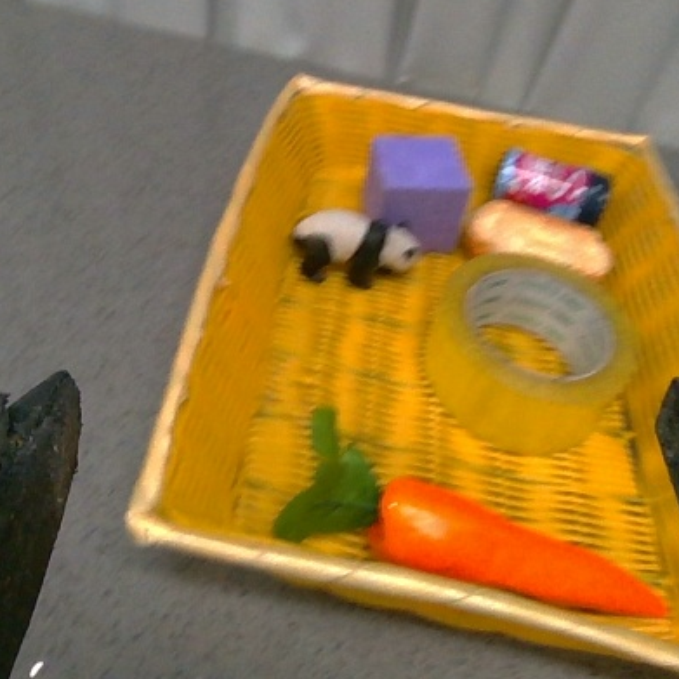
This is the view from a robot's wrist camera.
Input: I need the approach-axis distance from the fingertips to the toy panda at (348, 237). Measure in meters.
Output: 0.320 meters
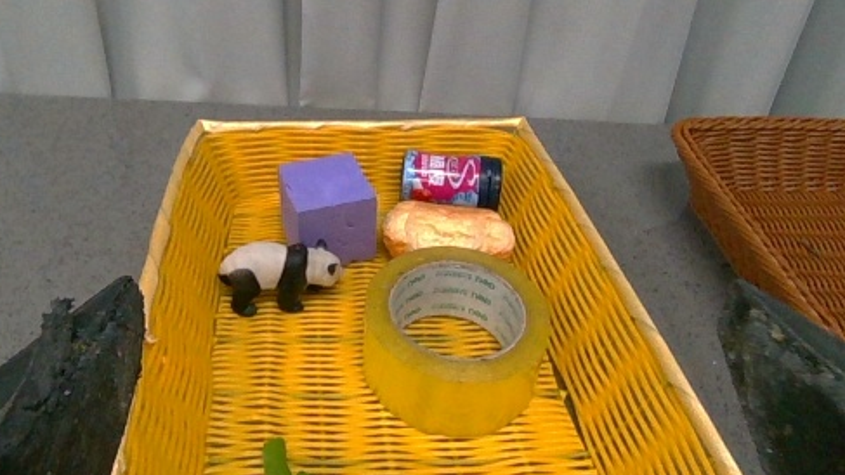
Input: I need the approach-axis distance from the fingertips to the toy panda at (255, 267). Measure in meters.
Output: 0.283 meters
